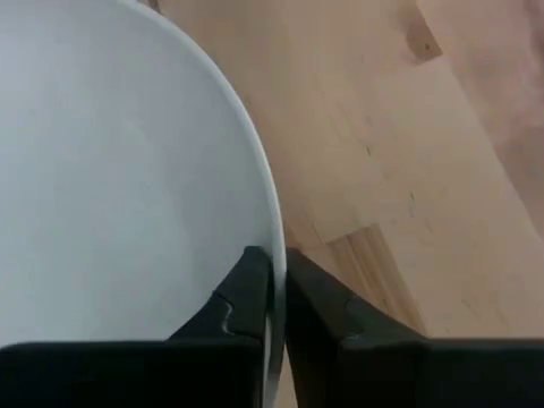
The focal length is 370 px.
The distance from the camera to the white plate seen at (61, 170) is 130mm.
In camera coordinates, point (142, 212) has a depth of 128mm.
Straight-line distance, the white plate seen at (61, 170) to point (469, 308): 151mm.
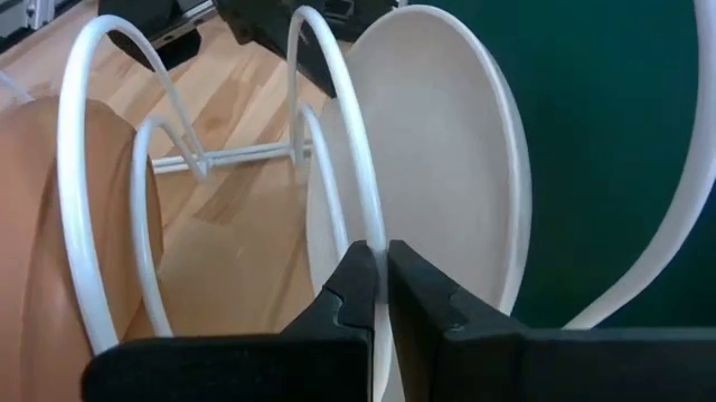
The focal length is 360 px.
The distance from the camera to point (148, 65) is 217mm.
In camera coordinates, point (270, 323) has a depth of 245mm.
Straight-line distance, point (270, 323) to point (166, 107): 242mm.
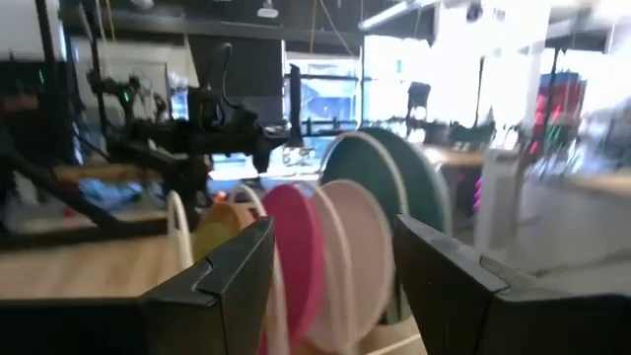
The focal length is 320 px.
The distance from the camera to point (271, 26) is 4722mm.
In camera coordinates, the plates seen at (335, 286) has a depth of 327mm.
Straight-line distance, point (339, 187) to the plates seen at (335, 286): 119mm.
